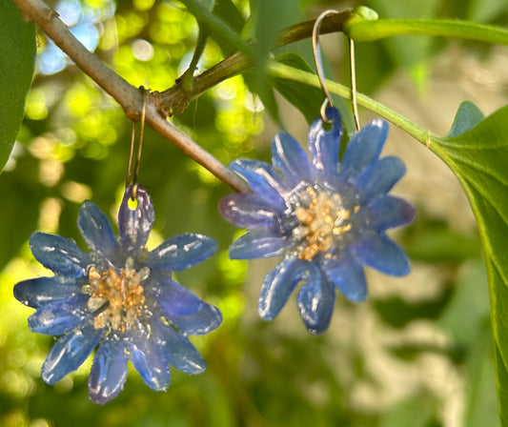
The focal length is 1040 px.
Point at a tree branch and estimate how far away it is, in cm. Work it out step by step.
Location: (242, 64)
Opposite edges: (160, 104), (351, 10)
Size in pixels = sqrt((351 - 160)**2 + (104 - 10)**2) = 213 px
Real size ~ 3.2 cm
Depth = focal length * real size / size in pixels = 1040 * 3.2 / 213 = 15.6 cm
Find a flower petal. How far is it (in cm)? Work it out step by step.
Location: (135, 221)
Opposite edges: (132, 257), (138, 186)
Size in pixels = sqrt((138 - 132)**2 + (257 - 186)**2) = 71 px
Real size ~ 1.1 cm
Depth = focal length * real size / size in pixels = 1040 * 1.1 / 71 = 16.1 cm
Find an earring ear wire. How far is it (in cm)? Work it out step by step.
Location: (321, 71)
Opposite edges: (320, 14), (356, 130)
Size in pixels = sqrt((356 - 320)**2 + (130 - 14)**2) = 121 px
Real size ~ 1.8 cm
Depth = focal length * real size / size in pixels = 1040 * 1.8 / 121 = 15.5 cm
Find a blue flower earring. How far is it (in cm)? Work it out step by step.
Location: (319, 214)
Opposite edges: (308, 329), (328, 11)
Size in pixels = sqrt((328 - 308)**2 + (329 - 11)**2) = 319 px
Real size ~ 4.7 cm
Depth = focal length * real size / size in pixels = 1040 * 4.7 / 319 = 15.3 cm
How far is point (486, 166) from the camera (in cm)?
16.3
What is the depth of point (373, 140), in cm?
15.2
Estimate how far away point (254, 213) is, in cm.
15.2
